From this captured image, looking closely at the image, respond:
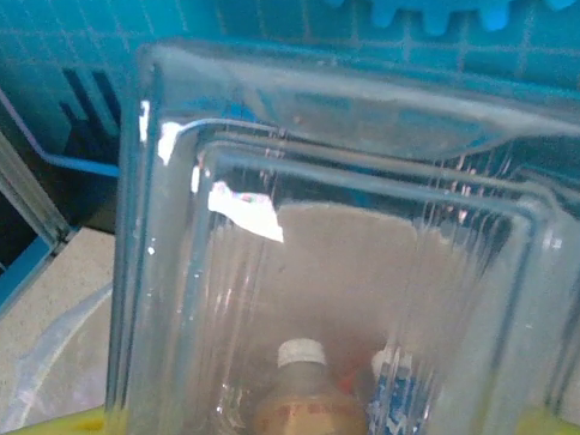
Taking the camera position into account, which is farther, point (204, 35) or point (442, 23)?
point (204, 35)

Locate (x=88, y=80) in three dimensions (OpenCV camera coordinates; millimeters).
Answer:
(-218, -148, 504)

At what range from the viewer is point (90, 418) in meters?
0.074

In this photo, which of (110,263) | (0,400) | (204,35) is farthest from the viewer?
(110,263)

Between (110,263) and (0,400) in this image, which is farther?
(110,263)

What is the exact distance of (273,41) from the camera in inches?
14.89

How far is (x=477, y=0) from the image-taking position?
300 millimetres

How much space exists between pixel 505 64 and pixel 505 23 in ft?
0.090

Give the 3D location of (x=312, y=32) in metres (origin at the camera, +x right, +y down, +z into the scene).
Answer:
(0.016, -0.139, 0.360)

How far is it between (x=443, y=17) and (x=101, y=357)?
0.301m

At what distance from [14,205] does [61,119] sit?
24.3 cm

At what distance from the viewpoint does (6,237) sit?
2.403 ft

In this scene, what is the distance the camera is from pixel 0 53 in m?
0.532

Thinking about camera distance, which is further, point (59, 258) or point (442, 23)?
point (59, 258)

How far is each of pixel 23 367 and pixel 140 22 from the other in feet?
1.016

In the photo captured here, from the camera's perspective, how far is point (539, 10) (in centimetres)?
29.1

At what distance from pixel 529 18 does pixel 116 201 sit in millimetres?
549

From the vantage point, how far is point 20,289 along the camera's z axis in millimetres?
711

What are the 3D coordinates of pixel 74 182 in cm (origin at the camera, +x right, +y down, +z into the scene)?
(-31.6, -5.1, 67.8)

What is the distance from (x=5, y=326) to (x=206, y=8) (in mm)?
538

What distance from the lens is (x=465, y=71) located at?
0.334 meters

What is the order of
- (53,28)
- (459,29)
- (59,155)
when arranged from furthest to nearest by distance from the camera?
1. (59,155)
2. (53,28)
3. (459,29)

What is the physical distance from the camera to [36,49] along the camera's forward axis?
0.503 m
